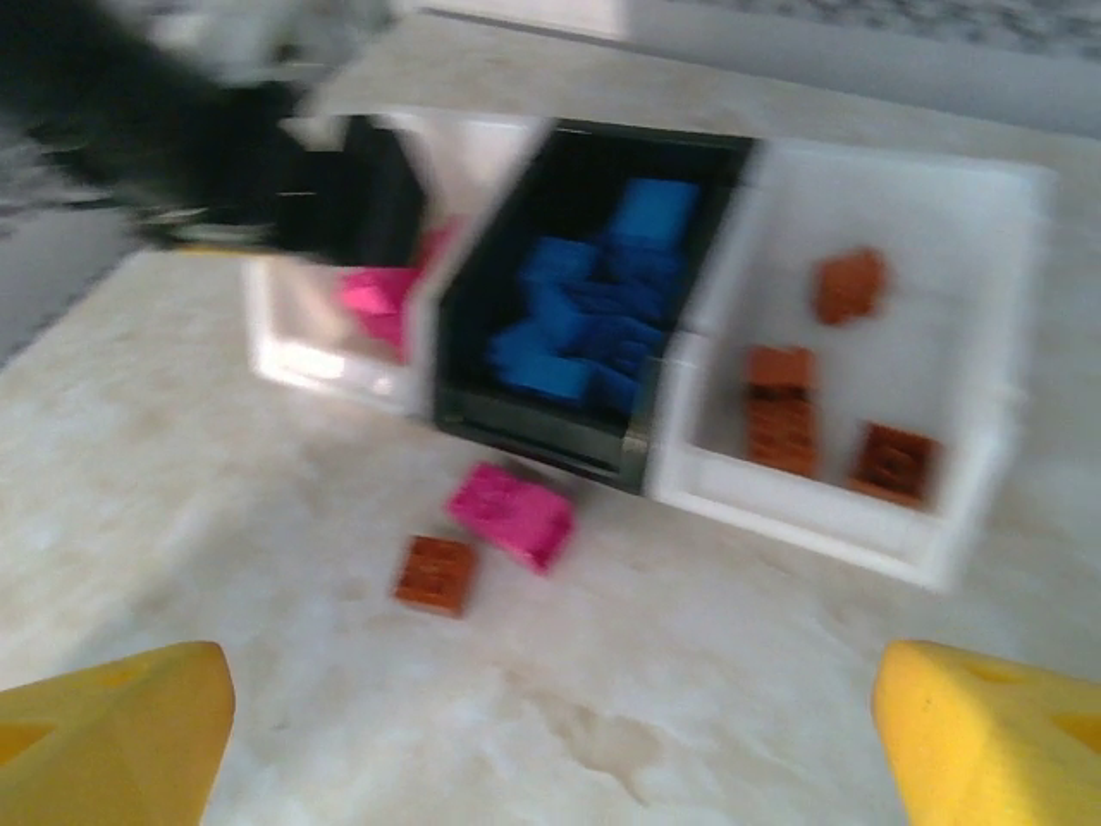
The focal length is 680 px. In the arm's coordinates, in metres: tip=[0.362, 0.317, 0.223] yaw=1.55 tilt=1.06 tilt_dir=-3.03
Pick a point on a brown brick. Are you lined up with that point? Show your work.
Brown brick: pixel (432, 573)
Going straight down, the gripper lands at: (674, 804)
Error right in the picture ≈ -0.099 m
Error up in the picture ≈ 0.095 m
Picture right, in the arm's axes = (cos(yaw), sin(yaw)) = (cos(1.55), sin(1.55)) = (0.021, 1.000)
Picture up, in the arm's axes = (-sin(yaw), cos(yaw)) = (-1.000, 0.021)
Move = error right * picture right + error up * picture up = -0.099 * (0.021, 1.000) + 0.095 * (-1.000, 0.021) = (-0.097, -0.097) m
Goal = tip + move = (0.362, 0.317) + (-0.097, -0.097) = (0.265, 0.220) m
Distance to move = sqrt((-0.097)^2 + (-0.097)^2) = 0.137 m
Lined up (within 0.02 m)? 0.137 >= 0.02, so no
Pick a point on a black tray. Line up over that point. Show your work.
Black tray: pixel (518, 431)
Going straight down, the gripper lands at: (674, 804)
Error right in the picture ≈ -0.054 m
Error up in the picture ≈ 0.155 m
Picture right, in the arm's axes = (cos(yaw), sin(yaw)) = (cos(1.55), sin(1.55)) = (0.021, 1.000)
Picture up, in the arm's axes = (-sin(yaw), cos(yaw)) = (-1.000, 0.021)
Move = error right * picture right + error up * picture up = -0.054 * (0.021, 1.000) + 0.155 * (-1.000, 0.021) = (-0.156, -0.051) m
Goal = tip + move = (0.362, 0.317) + (-0.156, -0.051) = (0.206, 0.266) m
Distance to move = sqrt((-0.156)^2 + (-0.051)^2) = 0.164 m
Lined up before the move (within 0.02 m)? 0.164 >= 0.02, so no
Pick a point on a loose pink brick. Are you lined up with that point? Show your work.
Loose pink brick: pixel (511, 510)
Going straight down, the gripper lands at: (674, 804)
Error right in the picture ≈ -0.061 m
Error up in the picture ≈ 0.121 m
Picture right, in the arm's axes = (cos(yaw), sin(yaw)) = (cos(1.55), sin(1.55)) = (0.021, 1.000)
Picture up, in the arm's axes = (-sin(yaw), cos(yaw)) = (-1.000, 0.021)
Move = error right * picture right + error up * picture up = -0.061 * (0.021, 1.000) + 0.121 * (-1.000, 0.021) = (-0.122, -0.058) m
Goal = tip + move = (0.362, 0.317) + (-0.122, -0.058) = (0.240, 0.259) m
Distance to move = sqrt((-0.122)^2 + (-0.058)^2) = 0.135 m
Lined up (within 0.02 m)? 0.135 >= 0.02, so no
